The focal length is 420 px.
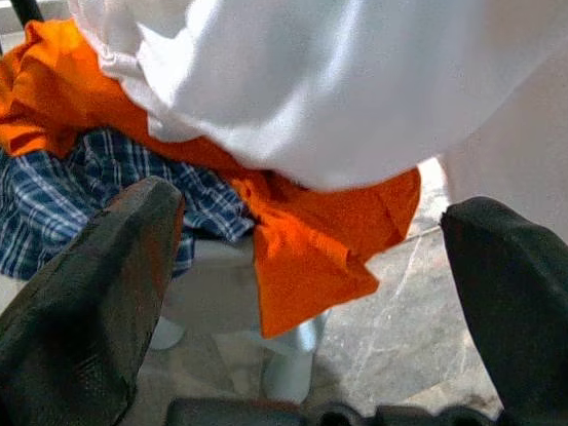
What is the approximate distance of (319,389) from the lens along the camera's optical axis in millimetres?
758

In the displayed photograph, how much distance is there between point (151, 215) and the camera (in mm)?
80

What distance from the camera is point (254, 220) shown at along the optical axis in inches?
11.31

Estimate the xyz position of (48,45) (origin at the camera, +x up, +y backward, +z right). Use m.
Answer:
(0.117, -0.287, -0.164)

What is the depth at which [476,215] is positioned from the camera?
0.289 feet

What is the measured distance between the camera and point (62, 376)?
2.31 inches

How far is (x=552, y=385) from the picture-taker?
0.212ft

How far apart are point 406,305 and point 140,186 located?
843mm

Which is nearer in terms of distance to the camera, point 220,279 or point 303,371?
point 220,279

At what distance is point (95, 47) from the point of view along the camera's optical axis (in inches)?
10.86

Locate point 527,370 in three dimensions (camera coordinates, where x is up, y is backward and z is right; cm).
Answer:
(-2.6, -7.0, 4.1)

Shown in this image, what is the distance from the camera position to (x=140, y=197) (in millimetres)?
84

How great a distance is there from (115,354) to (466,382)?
0.861 m

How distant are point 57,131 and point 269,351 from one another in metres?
0.596

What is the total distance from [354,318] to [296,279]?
23.33 inches

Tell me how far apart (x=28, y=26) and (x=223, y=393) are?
25.40 inches

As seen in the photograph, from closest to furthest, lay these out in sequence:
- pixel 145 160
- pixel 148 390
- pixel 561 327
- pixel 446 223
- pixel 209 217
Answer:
pixel 561 327 < pixel 446 223 < pixel 209 217 < pixel 145 160 < pixel 148 390

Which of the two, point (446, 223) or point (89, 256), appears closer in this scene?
point (89, 256)

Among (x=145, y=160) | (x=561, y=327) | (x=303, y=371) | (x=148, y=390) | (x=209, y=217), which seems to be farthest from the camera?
(x=148, y=390)

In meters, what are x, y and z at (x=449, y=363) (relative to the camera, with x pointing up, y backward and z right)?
(-0.289, -0.801, 0.316)

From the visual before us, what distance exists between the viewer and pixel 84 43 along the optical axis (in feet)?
0.947

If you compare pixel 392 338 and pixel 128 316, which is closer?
pixel 128 316

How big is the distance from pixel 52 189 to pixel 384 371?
0.686 m
